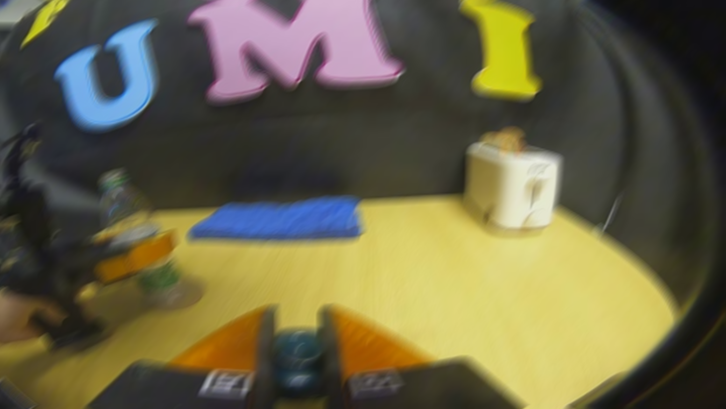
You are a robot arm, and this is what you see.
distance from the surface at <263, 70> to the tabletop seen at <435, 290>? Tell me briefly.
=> 19.0 inches
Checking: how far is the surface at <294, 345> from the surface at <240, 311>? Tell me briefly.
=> 8.9 inches or so.
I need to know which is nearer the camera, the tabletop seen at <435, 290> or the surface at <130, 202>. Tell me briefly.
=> The surface at <130, 202>, it seems.
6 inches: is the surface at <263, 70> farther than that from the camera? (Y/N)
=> Y
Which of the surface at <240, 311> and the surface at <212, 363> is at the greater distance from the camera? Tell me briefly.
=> Farther: the surface at <240, 311>
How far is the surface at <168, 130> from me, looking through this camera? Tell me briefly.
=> I'd estimate 17.0 inches.
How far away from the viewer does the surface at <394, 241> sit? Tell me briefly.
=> I'd estimate 17.7 inches.
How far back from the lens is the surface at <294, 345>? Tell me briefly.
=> Its depth is about 3.9 inches.
